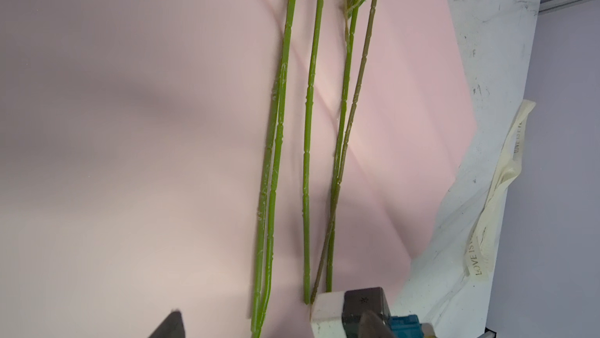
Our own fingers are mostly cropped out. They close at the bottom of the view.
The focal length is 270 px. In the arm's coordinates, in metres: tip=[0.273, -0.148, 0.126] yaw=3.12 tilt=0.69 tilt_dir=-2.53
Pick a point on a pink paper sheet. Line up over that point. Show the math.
Pink paper sheet: pixel (89, 80)
Going straight down, the gripper lands at: (184, 244)
Error right in the image ≈ -0.050 m
Error up in the image ≈ 0.098 m
Image right, in the arm's axes = (cos(yaw), sin(yaw)) = (cos(3.12), sin(3.12)) = (-1.000, 0.022)
Image up, in the arm's axes = (-sin(yaw), cos(yaw)) = (-0.022, -1.000)
Move = error right × image right + error up × image up = -0.050 × (-1.000, 0.022) + 0.098 × (-0.022, -1.000) = (0.048, -0.099) m
New position = tip + move = (0.273, -0.148) + (0.048, -0.099) = (0.321, -0.247) m
Length of the move = √(0.048² + (-0.099)²) = 0.110 m
Lined up to begin with (within 0.02 m)? 0.110 ≥ 0.02, so no
